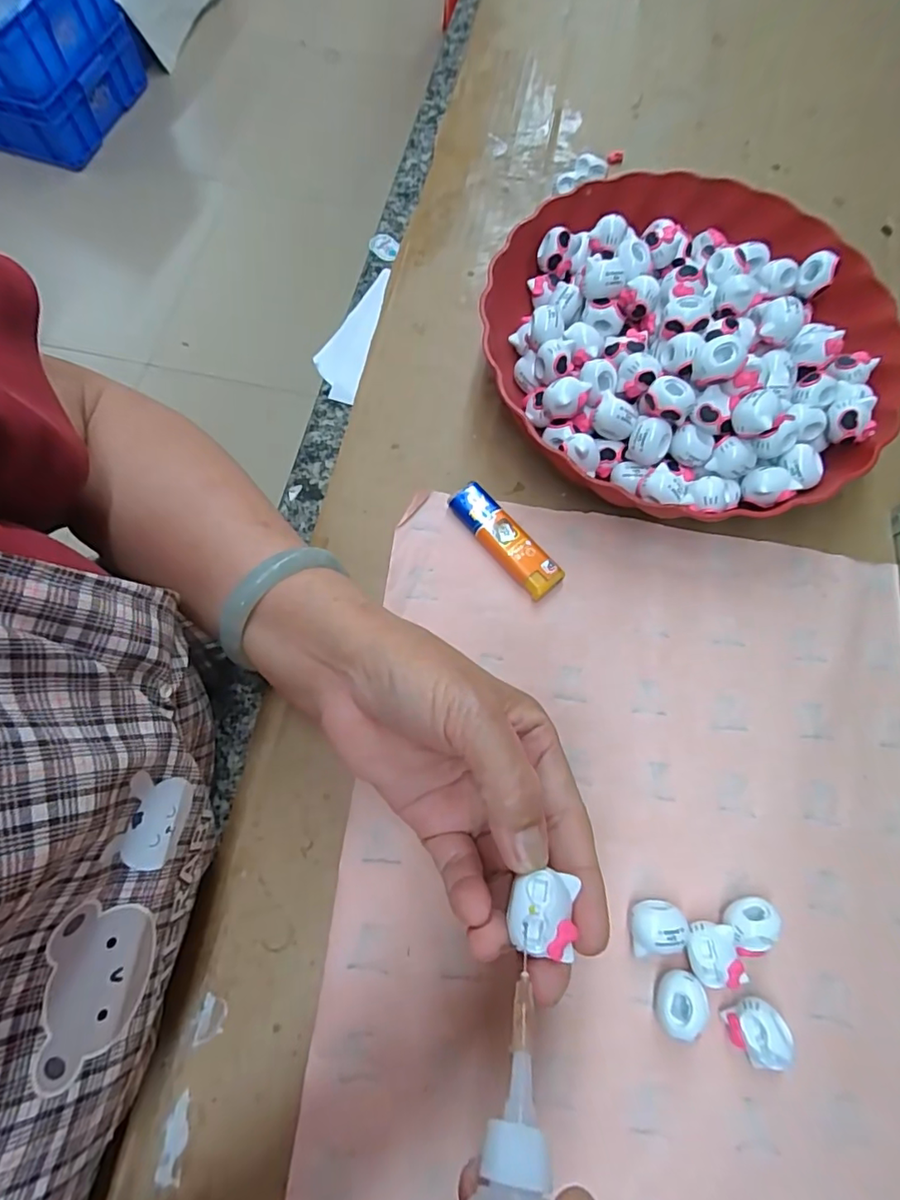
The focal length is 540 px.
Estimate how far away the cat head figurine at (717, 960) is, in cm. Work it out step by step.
Opposite edges: (717, 923), (717, 990)
Actual size ≈ 3.1 cm
Apparent size = 990 - 923 = 67 px
Distance = focal length × actual size / apparent size = 540 × 3.1 / 67 = 25.0 cm
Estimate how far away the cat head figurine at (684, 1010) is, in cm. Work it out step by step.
Opposite edges: (681, 969), (681, 1041)
Actual size ≈ 3.3 cm
Apparent size = 1041 - 969 = 72 px
Distance = focal length × actual size / apparent size = 540 × 3.3 / 72 = 24.8 cm
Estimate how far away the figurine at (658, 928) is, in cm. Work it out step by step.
Opposite edges: (628, 929), (689, 929)
Actual size ≈ 2.8 cm
Apparent size = 689 - 628 = 61 px
Distance = focal length × actual size / apparent size = 540 × 2.8 / 61 = 24.8 cm
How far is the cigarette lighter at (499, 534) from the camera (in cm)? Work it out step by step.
Opposite edges: (458, 491), (552, 589)
Actual size ≈ 7.9 cm
Apparent size = √((552 - 458)² + (589 - 491)²) = 136 px
Distance = focal length × actual size / apparent size = 540 × 7.9 / 136 = 31.4 cm
